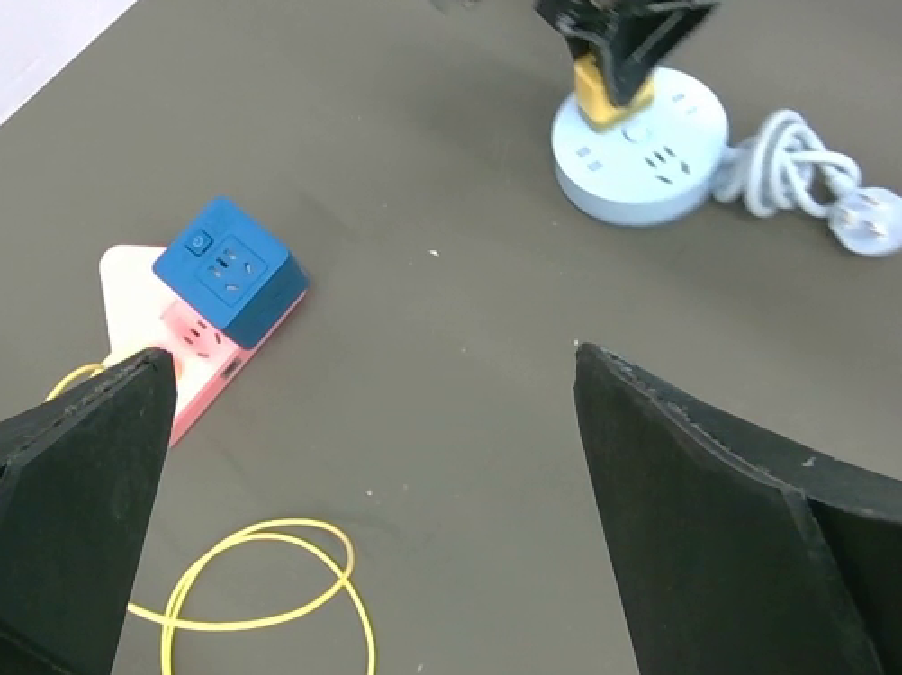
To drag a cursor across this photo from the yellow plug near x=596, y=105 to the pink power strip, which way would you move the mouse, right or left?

Left.

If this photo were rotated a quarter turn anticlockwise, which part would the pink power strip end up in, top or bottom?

Bottom.

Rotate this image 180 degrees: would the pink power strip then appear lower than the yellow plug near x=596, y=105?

No.

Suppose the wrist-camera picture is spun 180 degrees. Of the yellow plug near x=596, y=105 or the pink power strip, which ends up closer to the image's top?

The pink power strip.

